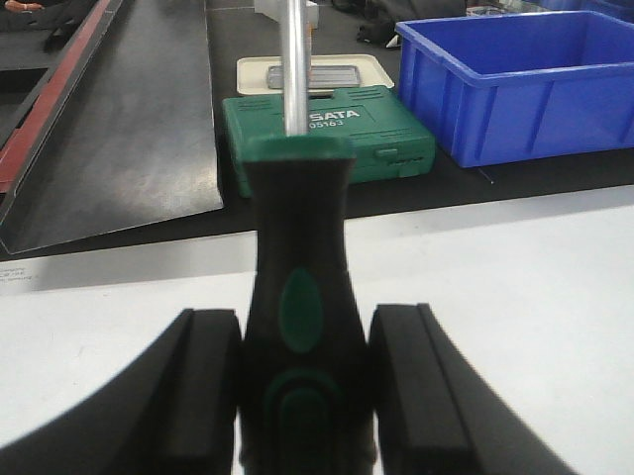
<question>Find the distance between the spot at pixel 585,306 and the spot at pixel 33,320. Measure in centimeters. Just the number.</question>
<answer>73</answer>
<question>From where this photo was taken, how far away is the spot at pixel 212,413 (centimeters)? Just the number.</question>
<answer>8</answer>
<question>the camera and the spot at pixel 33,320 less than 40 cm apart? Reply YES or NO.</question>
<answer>NO</answer>
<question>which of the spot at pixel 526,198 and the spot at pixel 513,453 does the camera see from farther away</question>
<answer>spot at pixel 526,198</answer>
